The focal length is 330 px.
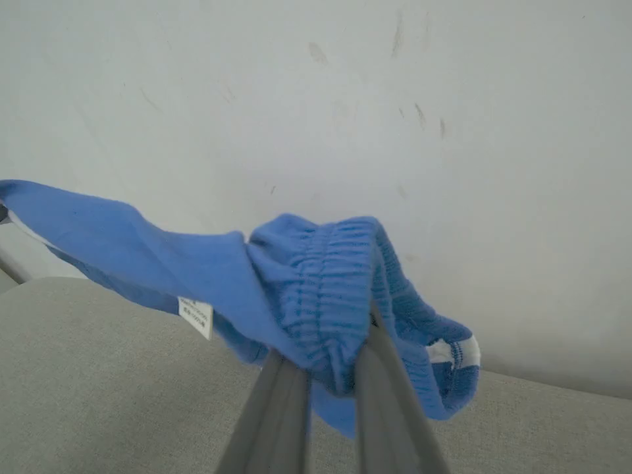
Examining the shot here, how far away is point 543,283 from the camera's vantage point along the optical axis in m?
0.303

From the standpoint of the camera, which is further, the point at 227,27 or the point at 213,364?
the point at 213,364

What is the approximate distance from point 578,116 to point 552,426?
0.224 metres

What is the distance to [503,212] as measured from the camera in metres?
0.277

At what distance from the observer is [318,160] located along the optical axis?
323 millimetres

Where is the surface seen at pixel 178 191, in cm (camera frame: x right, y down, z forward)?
(-18.1, -5.9, 44.4)

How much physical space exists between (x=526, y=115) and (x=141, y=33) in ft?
1.112

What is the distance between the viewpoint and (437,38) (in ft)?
0.730

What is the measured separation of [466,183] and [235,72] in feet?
0.739

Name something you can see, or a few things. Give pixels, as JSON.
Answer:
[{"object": "small white label", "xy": [196, 318]}]

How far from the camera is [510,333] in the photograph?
362mm

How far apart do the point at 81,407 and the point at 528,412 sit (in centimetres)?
45.0

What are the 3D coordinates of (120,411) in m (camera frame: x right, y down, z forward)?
(-0.207, 0.184, 0.335)

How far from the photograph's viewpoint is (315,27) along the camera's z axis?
0.823ft

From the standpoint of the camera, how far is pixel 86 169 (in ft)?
1.637

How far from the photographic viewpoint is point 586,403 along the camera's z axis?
224mm

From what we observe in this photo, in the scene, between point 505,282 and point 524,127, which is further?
point 505,282

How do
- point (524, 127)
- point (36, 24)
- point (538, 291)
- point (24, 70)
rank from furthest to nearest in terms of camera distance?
point (24, 70)
point (36, 24)
point (538, 291)
point (524, 127)
